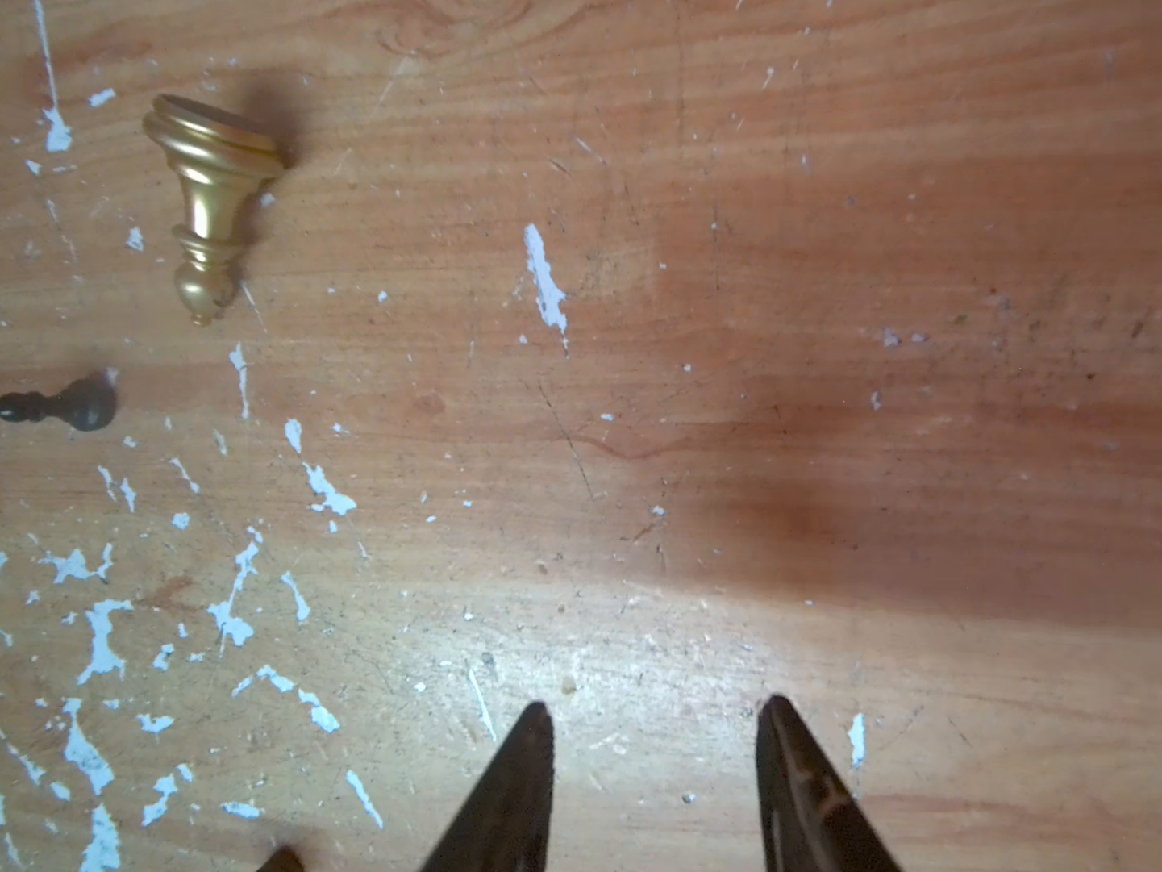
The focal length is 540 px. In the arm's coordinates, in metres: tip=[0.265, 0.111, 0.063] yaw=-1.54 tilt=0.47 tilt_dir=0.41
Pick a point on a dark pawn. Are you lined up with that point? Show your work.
Dark pawn: at (60, 405)
Spot straight below the gripper: (698, 615)
Error right in the picture ≈ -0.198 m
Error up in the picture ≈ 0.051 m
Picture right, in the arm's axes = (cos(yaw), sin(yaw)) = (cos(-1.54), sin(-1.54)) = (0.031, -1.000)
Picture up, in the arm's axes = (-sin(yaw), cos(yaw)) = (1.000, 0.031)
Move = error right * picture right + error up * picture up = -0.198 * (0.031, -1.000) + 0.051 * (1.000, 0.031) = (0.045, 0.200) m
Goal = tip + move = (0.265, 0.111) + (0.045, 0.200) = (0.310, 0.311) m
Length of the move = sqrt(0.045^2 + 0.200^2) = 0.205 m
Lined up (within 0.02 m)? 0.205 >= 0.02, so no
